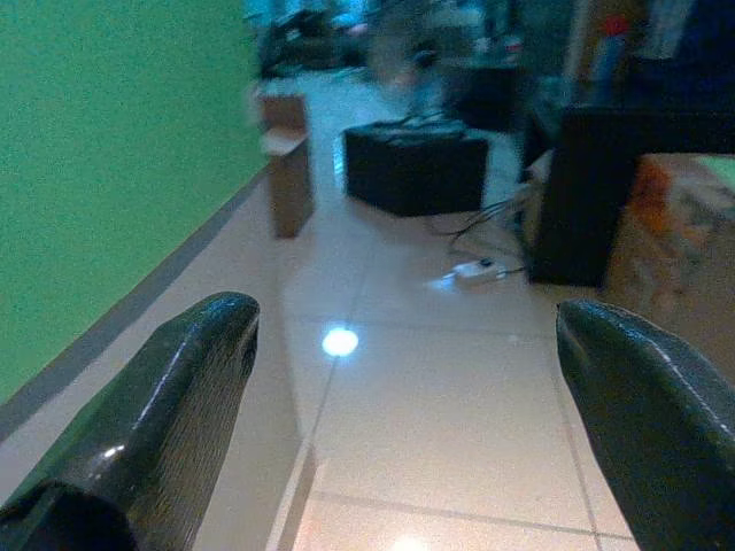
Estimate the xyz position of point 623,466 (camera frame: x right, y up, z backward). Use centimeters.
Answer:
(4.3, -3.1, -7.8)

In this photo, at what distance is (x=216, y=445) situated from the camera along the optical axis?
0.08 m

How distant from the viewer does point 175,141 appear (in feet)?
1.31

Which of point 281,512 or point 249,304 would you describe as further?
point 281,512

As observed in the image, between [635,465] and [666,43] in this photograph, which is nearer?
[635,465]

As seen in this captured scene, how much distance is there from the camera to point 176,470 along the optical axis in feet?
0.21

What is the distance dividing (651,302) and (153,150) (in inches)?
38.94

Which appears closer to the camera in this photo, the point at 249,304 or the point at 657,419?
the point at 657,419

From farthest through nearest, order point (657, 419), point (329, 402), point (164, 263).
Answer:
point (329, 402) > point (164, 263) > point (657, 419)

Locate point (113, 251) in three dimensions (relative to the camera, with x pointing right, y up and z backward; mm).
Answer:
(-182, 20, -332)

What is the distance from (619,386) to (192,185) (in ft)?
1.38

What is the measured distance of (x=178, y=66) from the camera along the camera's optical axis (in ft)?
1.29

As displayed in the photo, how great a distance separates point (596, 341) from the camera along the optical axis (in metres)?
0.09

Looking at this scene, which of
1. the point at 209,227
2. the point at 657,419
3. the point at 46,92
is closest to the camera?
the point at 657,419

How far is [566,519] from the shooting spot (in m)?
0.80

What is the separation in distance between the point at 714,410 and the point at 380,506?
0.85m

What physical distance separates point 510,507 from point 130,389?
893mm

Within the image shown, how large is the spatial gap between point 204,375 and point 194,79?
0.42 metres

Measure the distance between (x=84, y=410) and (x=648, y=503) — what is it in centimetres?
8.3

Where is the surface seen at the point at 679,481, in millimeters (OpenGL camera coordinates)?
(43, -28, -64)

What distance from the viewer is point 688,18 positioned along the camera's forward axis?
1.17 m

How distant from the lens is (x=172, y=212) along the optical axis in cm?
40.3

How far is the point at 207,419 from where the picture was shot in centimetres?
7.5
